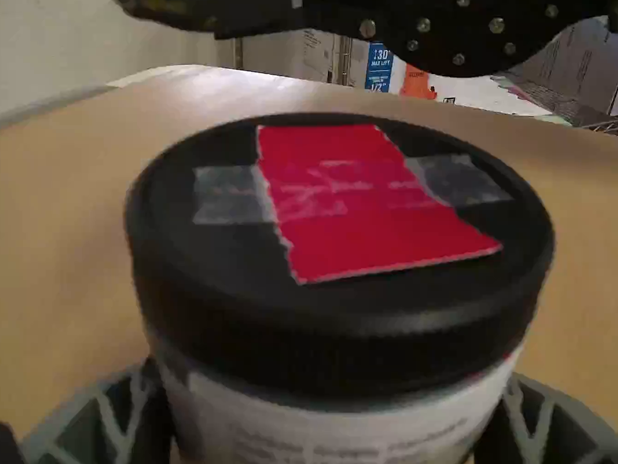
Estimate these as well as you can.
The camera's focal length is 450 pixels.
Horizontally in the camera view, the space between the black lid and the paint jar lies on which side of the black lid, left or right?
right
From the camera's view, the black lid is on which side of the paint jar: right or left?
left
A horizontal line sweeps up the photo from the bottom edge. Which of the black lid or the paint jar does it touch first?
the paint jar
